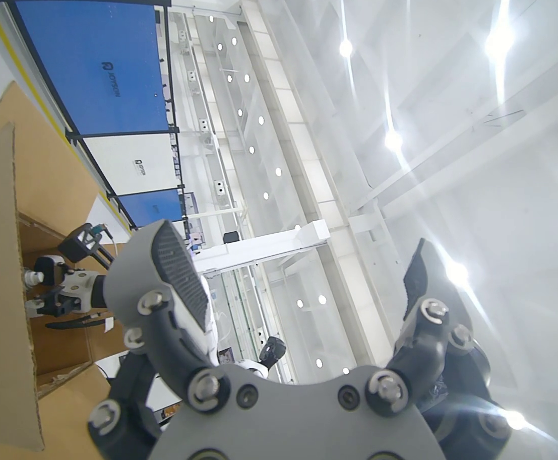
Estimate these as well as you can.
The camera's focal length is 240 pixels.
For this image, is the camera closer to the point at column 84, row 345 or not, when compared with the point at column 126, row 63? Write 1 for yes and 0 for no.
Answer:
1
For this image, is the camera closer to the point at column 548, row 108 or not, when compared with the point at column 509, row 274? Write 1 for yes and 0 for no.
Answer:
1
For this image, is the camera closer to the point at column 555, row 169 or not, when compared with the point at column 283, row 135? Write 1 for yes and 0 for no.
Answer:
1
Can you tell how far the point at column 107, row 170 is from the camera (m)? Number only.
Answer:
3.22
